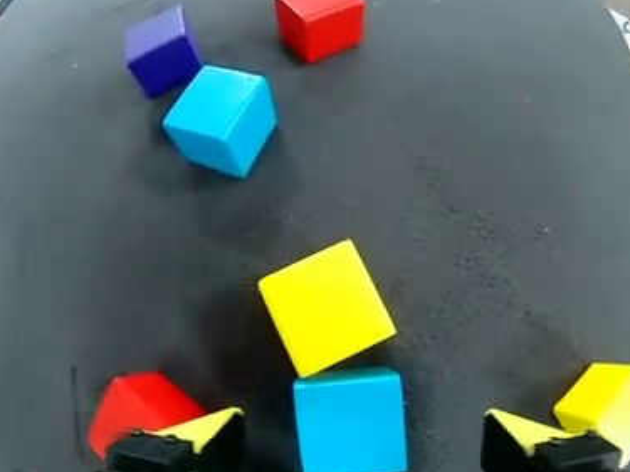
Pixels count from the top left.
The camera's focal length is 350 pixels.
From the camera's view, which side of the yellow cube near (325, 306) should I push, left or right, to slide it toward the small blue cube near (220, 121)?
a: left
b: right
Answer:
b
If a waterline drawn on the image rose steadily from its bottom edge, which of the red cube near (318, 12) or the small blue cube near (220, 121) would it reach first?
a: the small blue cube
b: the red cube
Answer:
a
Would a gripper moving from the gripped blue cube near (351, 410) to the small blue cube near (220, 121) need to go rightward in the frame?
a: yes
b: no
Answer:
b
